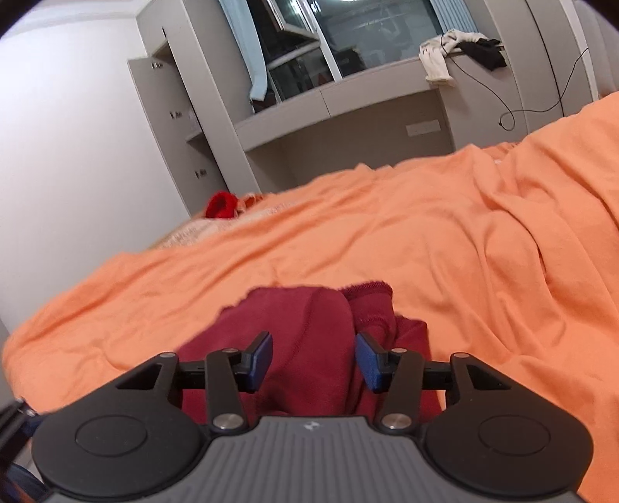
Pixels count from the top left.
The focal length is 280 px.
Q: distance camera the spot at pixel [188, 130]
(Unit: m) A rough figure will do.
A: Approx. 2.07 m
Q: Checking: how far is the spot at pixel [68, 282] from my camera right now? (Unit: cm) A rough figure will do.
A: Approx. 126 cm
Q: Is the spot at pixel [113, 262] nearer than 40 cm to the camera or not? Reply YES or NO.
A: NO
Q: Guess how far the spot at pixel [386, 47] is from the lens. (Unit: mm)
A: Approx. 1819 mm
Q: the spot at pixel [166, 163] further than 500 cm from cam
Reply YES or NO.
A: NO
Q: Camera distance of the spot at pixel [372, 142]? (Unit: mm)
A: Approx. 2054 mm
